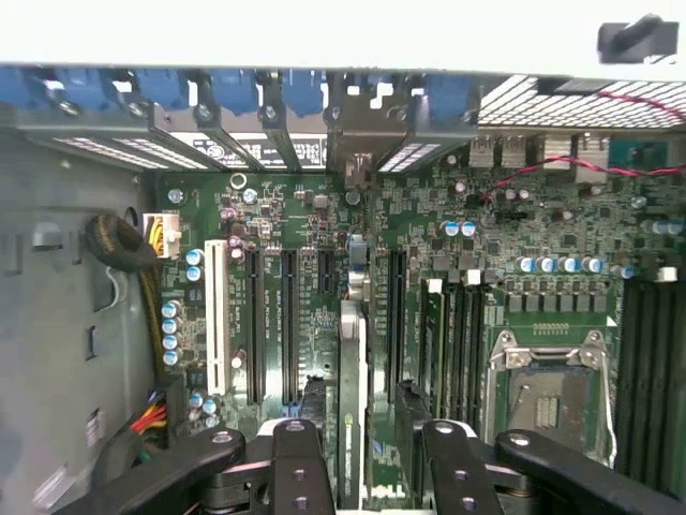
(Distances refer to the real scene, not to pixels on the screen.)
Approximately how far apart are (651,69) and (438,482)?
0.101m

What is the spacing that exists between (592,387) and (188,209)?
26.5 cm

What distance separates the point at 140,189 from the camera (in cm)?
23.2

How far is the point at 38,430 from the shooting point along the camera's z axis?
0.497ft

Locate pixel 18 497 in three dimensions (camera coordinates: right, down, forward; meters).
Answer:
(-0.110, 0.080, 0.142)

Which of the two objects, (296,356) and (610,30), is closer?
(610,30)

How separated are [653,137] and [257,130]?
8.25 inches

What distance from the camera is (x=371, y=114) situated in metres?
0.127

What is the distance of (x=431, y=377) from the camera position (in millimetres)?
249

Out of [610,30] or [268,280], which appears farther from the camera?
[268,280]

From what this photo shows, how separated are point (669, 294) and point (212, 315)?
10.64 inches

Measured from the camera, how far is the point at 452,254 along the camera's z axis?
0.808 ft

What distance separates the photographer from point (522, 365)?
25.2cm

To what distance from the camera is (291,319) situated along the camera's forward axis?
246 mm

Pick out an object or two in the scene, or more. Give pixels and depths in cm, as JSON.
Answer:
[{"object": "green motherboard", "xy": [536, 225], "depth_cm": 24.7}, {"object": "gpu", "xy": [349, 364], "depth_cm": 17.8}]

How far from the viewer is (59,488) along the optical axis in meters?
0.163

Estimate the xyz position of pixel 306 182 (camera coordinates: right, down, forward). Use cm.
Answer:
(-2.1, -4.5, 24.0)

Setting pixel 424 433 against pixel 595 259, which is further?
pixel 595 259
